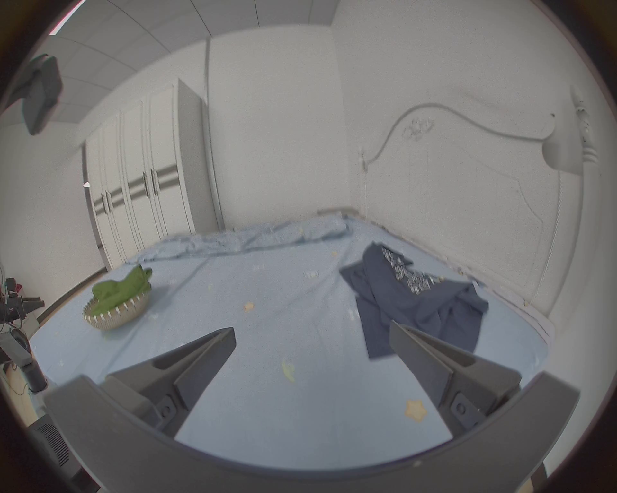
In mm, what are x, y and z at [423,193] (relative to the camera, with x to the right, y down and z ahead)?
(537, -251, 659)

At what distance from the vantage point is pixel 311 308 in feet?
1.382

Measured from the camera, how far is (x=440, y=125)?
448 millimetres

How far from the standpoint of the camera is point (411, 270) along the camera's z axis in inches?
20.70

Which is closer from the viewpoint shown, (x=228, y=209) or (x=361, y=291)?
(x=361, y=291)

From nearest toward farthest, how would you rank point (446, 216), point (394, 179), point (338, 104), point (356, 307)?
1. point (356, 307)
2. point (446, 216)
3. point (394, 179)
4. point (338, 104)

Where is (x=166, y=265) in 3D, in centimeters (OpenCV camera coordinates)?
(-80.4, 10.4, 77.3)

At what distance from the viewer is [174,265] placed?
0.766m

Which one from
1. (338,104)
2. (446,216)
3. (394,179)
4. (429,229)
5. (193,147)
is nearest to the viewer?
(446,216)

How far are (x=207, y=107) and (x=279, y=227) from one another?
179.0cm

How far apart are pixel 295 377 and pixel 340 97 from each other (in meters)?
2.340

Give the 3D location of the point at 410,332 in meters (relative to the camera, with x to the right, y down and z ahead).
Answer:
(0.054, 0.045, 0.073)

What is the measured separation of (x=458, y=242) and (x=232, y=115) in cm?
224.5

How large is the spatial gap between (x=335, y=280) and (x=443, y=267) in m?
0.425

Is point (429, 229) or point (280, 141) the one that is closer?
point (429, 229)

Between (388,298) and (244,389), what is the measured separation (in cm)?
38.2

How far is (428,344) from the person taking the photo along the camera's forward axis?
6.1cm

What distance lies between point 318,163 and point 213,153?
120.9 centimetres

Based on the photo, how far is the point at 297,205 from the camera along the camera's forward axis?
1879 mm

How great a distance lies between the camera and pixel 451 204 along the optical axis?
51.0 cm

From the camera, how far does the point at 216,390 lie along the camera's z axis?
0.699 ft

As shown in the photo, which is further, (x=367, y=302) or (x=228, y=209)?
(x=228, y=209)

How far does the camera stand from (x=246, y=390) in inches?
8.65
